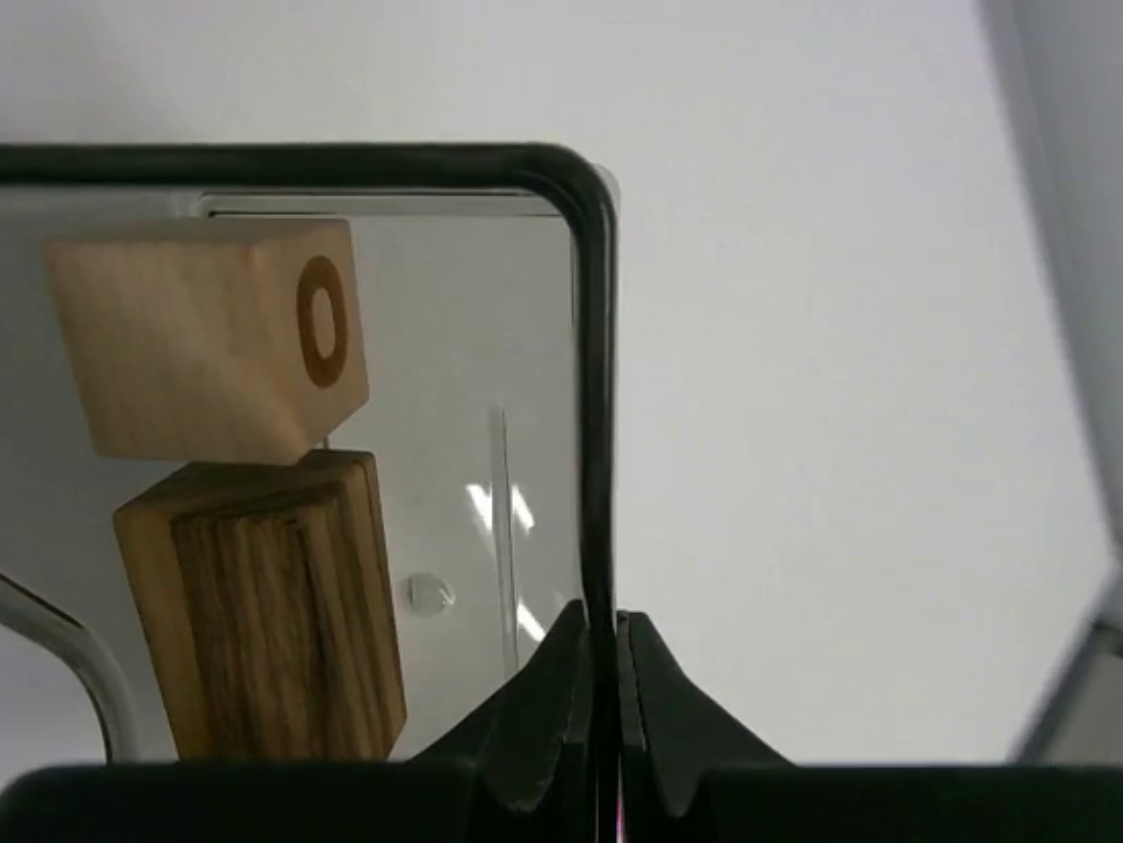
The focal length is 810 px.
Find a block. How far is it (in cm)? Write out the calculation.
Position in the image: (213, 327)
Edges: (69, 359), (359, 326)
Size in pixels = √((359 − 69)² + (359 − 326)²) = 292 px
Physical size ≈ 4.1 cm
Depth = focal length × physical size ÷ size in pixels = 810 × 4.1 ÷ 292 = 11.4 cm
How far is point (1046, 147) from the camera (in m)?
0.473
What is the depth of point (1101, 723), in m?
0.762
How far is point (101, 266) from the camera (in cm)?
10.2
